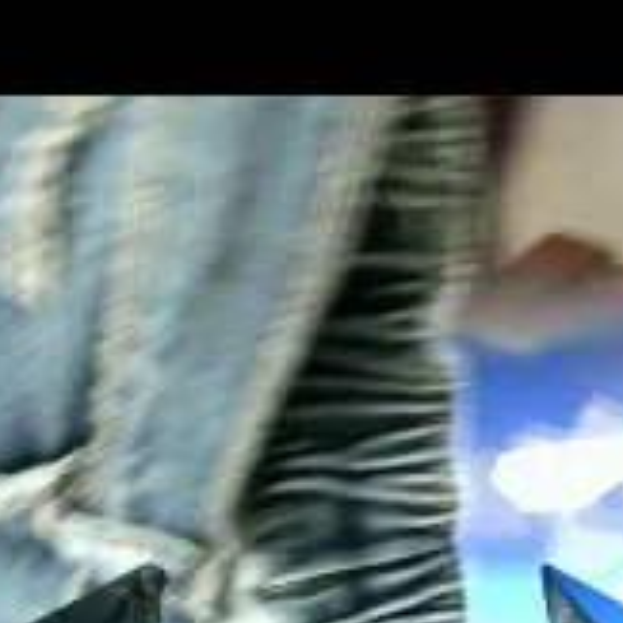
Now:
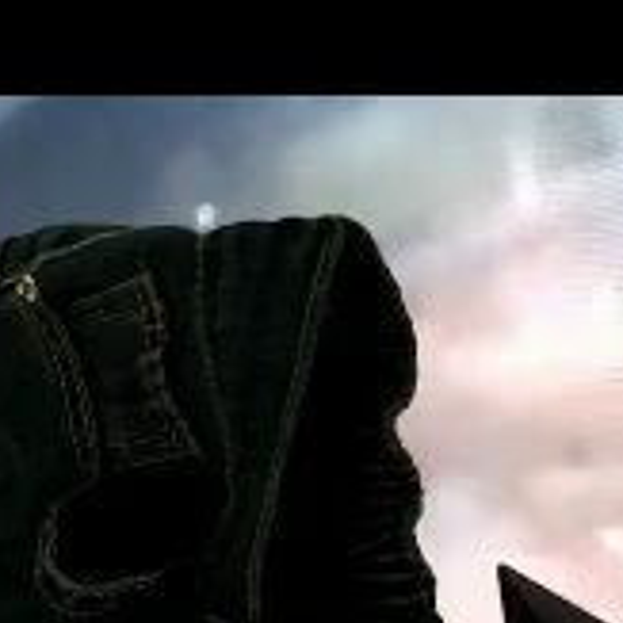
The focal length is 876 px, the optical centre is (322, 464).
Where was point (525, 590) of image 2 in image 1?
on the gripper
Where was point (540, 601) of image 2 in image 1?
on the gripper
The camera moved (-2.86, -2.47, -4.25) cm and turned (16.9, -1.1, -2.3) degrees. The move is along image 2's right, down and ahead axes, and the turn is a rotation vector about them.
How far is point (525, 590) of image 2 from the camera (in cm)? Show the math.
Same point in image 1: it moves with the camera, so can't triangulate
Depth ≈ 15.1 cm
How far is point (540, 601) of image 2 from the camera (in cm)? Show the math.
Same point in image 1: it moves with the camera, so can't triangulate
Depth ≈ 14.6 cm
